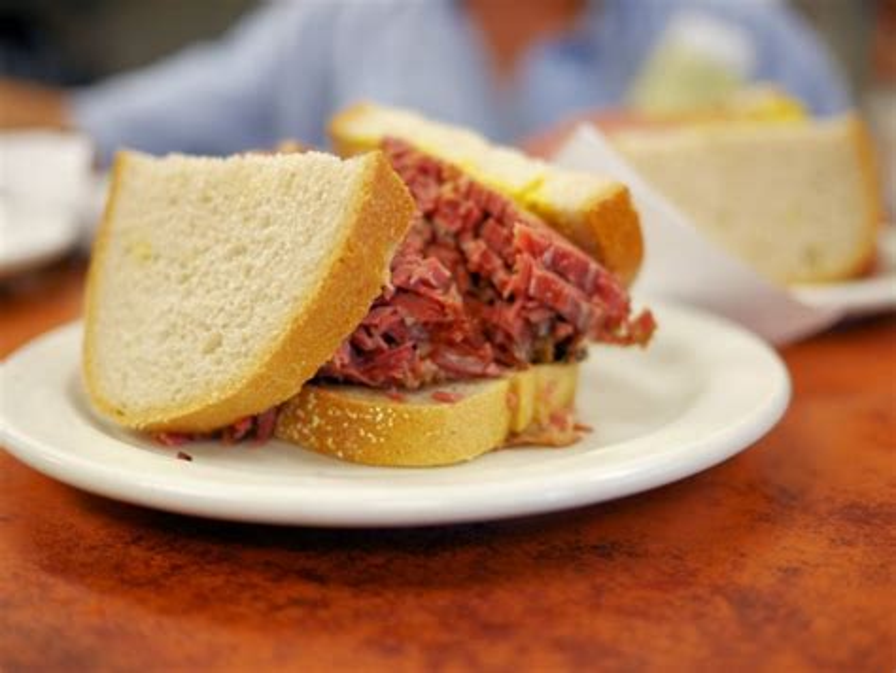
<question>How long is the sandwich at 356,292 physically (cm)? Reply in plain English.</question>
<answer>The true length of the sandwich at 356,292, not its pixel size, is 15.0 centimetres.</answer>
<question>How long is the sandwich in background at 762,180 physically (cm)? Reply in plain English.</question>
<answer>The true length of the sandwich in background at 762,180, not its pixel size, is 14.0 centimetres.</answer>
<question>Determine whether the white bread slice at 231,278 is wider than 4.3 centimetres.</question>
<answer>Yes</answer>
<question>Compute the depth of the sandwich in background at 762,180 in camera coordinates. Report lengths in cm. Reply in plain English.</question>
<answer>The camera sees the sandwich in background at 762,180 at a depth of 72.9 centimetres.</answer>
<question>In terms of depth, which comes first from the camera: the napkin or the white bread slice at 231,278? Reply in plain English.</question>
<answer>In the depth comparison of the napkin and the white bread slice at 231,278, the closer one is the white bread slice.</answer>
